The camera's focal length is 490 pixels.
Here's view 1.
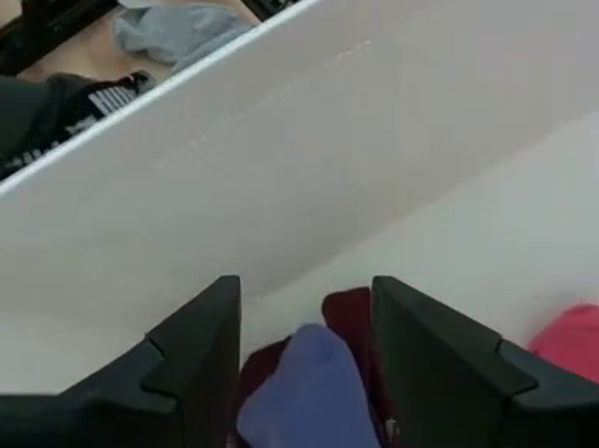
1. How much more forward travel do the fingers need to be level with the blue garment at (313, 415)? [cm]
10.2 centimetres
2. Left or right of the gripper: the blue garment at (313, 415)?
right
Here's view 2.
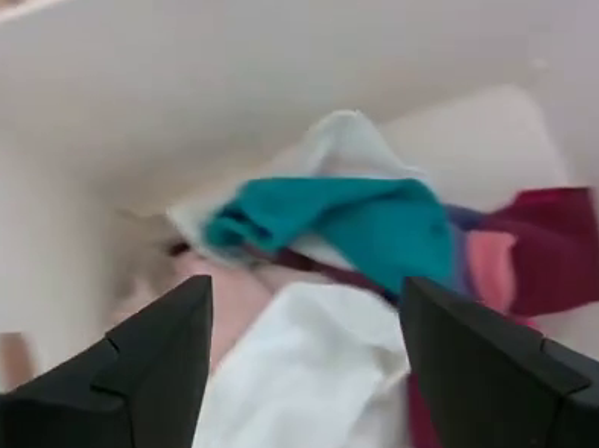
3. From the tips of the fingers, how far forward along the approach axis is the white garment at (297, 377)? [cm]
8.9 centimetres
